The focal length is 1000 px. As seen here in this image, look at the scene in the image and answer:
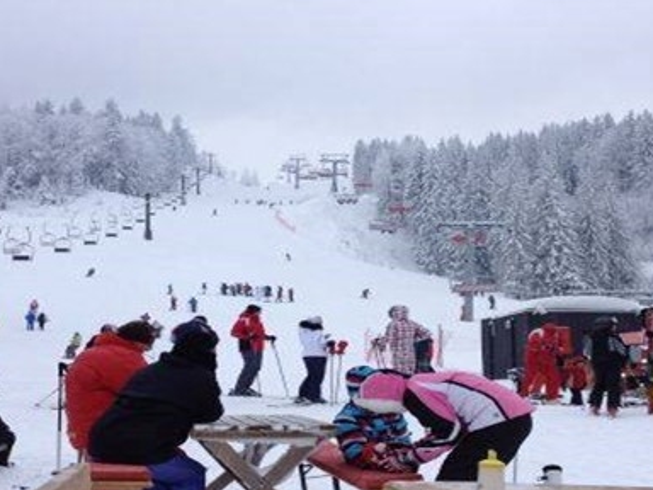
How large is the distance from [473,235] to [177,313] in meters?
27.4

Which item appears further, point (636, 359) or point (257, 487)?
point (636, 359)

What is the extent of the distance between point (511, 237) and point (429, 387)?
71.3 meters

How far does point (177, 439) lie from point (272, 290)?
4877 centimetres

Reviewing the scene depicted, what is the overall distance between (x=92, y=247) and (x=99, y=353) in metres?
61.9

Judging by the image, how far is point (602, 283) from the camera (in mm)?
75726

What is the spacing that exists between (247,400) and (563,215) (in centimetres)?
5928

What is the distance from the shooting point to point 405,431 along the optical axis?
261 inches

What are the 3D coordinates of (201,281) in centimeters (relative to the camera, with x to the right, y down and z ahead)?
(-681, 200, 5429)

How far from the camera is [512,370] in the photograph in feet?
73.0

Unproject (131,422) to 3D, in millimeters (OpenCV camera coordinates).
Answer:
(-1183, 1081, 6047)

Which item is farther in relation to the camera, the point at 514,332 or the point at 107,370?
the point at 514,332

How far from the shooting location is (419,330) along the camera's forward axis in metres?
17.0

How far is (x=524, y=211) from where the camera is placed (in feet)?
247

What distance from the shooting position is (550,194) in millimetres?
73918

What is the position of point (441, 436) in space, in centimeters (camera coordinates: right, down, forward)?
(67, 111, 575)

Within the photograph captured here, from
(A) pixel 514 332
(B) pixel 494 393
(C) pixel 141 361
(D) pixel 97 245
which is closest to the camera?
(B) pixel 494 393

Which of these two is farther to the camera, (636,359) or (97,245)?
(97,245)

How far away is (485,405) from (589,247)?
7296cm

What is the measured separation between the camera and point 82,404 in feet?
22.0

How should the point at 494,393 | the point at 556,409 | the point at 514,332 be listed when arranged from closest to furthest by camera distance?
1. the point at 494,393
2. the point at 556,409
3. the point at 514,332

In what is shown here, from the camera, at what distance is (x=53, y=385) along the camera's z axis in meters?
19.5

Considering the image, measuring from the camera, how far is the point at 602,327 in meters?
14.6
